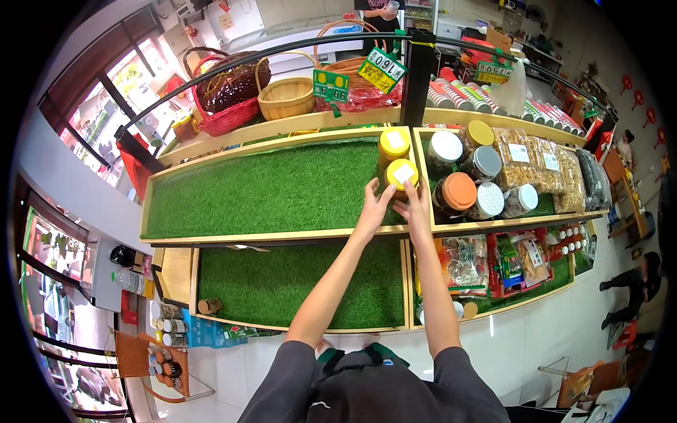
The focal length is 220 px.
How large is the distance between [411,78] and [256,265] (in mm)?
1023

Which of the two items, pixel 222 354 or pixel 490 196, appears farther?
pixel 222 354

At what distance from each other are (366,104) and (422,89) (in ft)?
0.66

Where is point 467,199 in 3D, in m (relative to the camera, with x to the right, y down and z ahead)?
(0.313, -0.058, 0.494)

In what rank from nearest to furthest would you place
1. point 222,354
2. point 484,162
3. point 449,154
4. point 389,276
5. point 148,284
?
point 484,162, point 449,154, point 389,276, point 222,354, point 148,284

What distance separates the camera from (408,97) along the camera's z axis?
534mm

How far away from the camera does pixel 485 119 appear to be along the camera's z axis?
0.63 m

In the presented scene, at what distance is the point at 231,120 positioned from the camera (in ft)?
2.23

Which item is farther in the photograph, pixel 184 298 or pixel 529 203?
pixel 184 298

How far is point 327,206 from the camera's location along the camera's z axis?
2.117 ft

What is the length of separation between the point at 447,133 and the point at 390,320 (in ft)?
2.51

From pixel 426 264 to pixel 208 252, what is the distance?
113.2 cm

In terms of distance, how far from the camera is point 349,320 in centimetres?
90.6

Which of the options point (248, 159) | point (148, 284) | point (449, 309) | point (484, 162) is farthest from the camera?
point (148, 284)

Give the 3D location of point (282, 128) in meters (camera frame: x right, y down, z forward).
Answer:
(-0.234, -0.345, 0.722)

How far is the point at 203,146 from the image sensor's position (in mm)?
747

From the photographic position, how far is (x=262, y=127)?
707mm

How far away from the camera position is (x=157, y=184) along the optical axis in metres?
0.73

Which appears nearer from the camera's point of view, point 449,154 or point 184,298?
point 449,154

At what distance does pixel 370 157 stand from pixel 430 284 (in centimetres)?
42.3

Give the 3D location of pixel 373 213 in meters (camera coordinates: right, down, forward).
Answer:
(0.059, -0.018, 0.458)

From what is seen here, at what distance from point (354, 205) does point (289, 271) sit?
543 millimetres

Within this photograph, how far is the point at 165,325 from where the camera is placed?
73.4 centimetres
